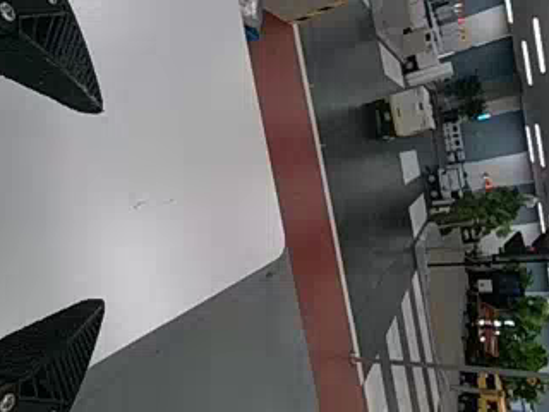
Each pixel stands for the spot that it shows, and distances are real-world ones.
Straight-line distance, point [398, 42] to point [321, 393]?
Straight line: 6729mm.
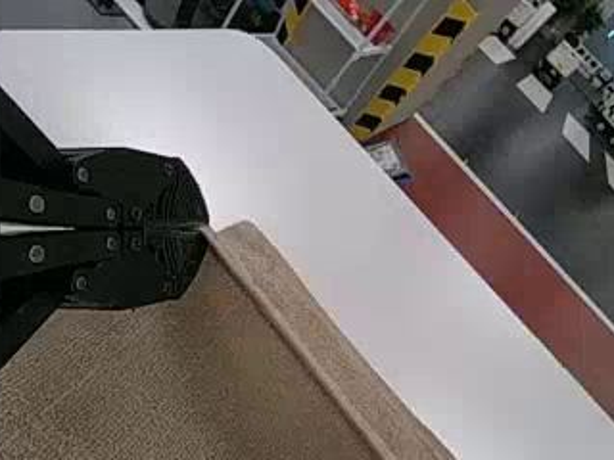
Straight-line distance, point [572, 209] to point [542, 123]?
Straight line: 1962mm.
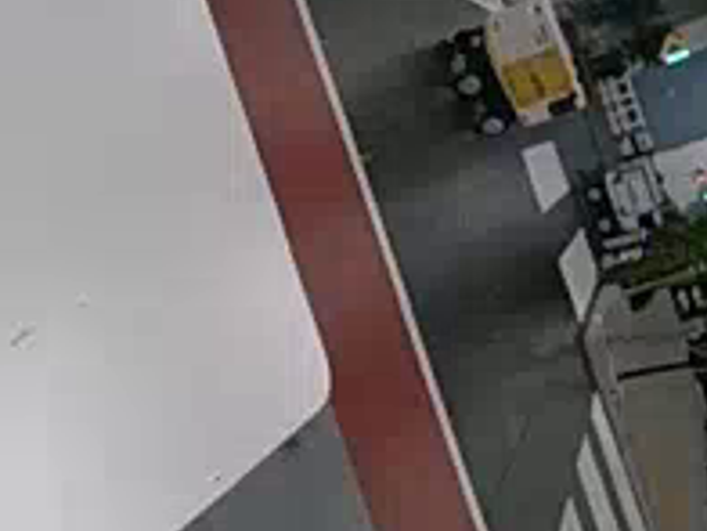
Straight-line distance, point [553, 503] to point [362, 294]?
Straight line: 2135mm.
